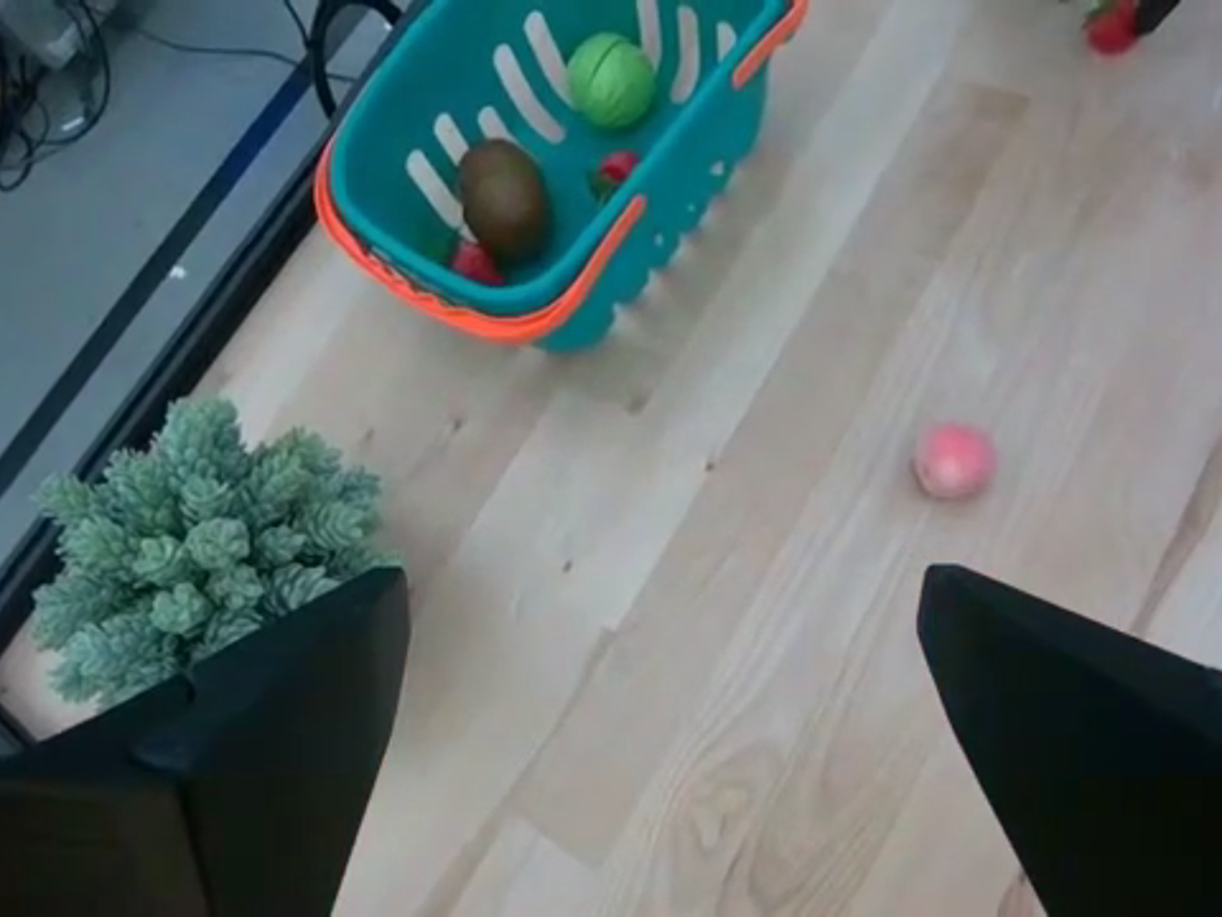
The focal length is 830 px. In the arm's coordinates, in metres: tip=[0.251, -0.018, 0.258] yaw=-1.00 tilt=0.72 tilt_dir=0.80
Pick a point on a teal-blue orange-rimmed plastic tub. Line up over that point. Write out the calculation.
Teal-blue orange-rimmed plastic tub: pixel (469, 85)
Where the gripper would land: (742, 720)
Gap right in the image ≈ -0.124 m
Gap up in the image ≈ 0.325 m
Image right, in the arm's axes = (cos(yaw), sin(yaw)) = (cos(-1.00), sin(-1.00)) = (0.540, -0.841)
Image up, in the arm's axes = (-sin(yaw), cos(yaw)) = (0.841, 0.540)
Move = gap right · image right + gap up · image up = -0.124 · (0.540, -0.841) + 0.325 · (0.841, 0.540) = (0.206, 0.280) m
Goal = tip + move = (0.251, -0.018) + (0.206, 0.280) = (0.457, 0.262) m
Distance to move = √(0.206² + 0.280²) = 0.348 m
Already lined up (within 0.02 m)? 0.348 ≥ 0.02, so no
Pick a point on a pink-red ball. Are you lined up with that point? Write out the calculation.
Pink-red ball: pixel (955, 459)
Where the gripper would land: (742, 720)
Gap right in the image ≈ 0.097 m
Gap up in the image ≈ 0.105 m
Image right, in the arm's axes = (cos(yaw), sin(yaw)) = (cos(-1.00), sin(-1.00)) = (0.540, -0.841)
Image up, in the arm's axes = (-sin(yaw), cos(yaw)) = (0.841, 0.540)
Move = gap right · image right + gap up · image up = 0.097 · (0.540, -0.841) + 0.105 · (0.841, 0.540) = (0.141, -0.025) m
Goal = tip + move = (0.251, -0.018) + (0.141, -0.025) = (0.392, -0.043) m
Distance to move = √(0.141² + (-0.025)²) = 0.143 m
Lined up (within 0.02 m)? 0.143 ≥ 0.02, so no
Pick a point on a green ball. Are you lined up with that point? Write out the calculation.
Green ball: pixel (609, 67)
Where the gripper would land: (742, 720)
Gap right in the image ≈ -0.050 m
Gap up in the image ≈ 0.338 m
Image right, in the arm's axes = (cos(yaw), sin(yaw)) = (cos(-1.00), sin(-1.00)) = (0.540, -0.841)
Image up, in the arm's axes = (-sin(yaw), cos(yaw)) = (0.841, 0.540)
Move = gap right · image right + gap up · image up = -0.050 · (0.540, -0.841) + 0.338 · (0.841, 0.540) = (0.257, 0.225) m
Goal = tip + move = (0.251, -0.018) + (0.257, 0.225) = (0.508, 0.207) m
Distance to move = √(0.257² + 0.225²) = 0.342 m
Lined up (within 0.02 m)? 0.342 ≥ 0.02, so no
